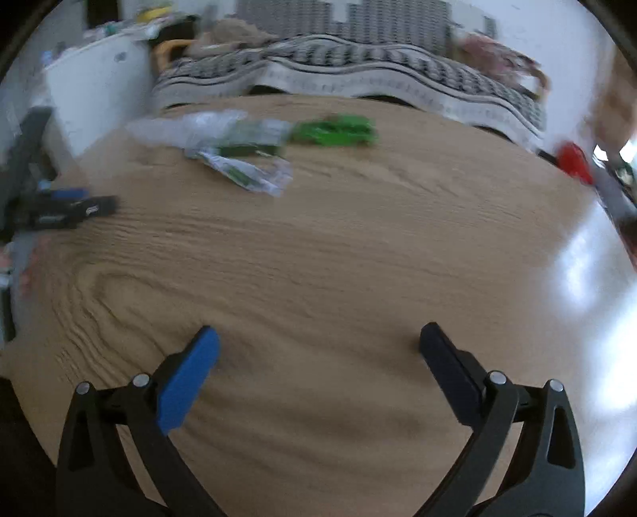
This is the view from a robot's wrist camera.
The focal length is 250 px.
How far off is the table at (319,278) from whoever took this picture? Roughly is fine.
approximately 0.14 metres
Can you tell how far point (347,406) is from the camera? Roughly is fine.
approximately 0.10 metres
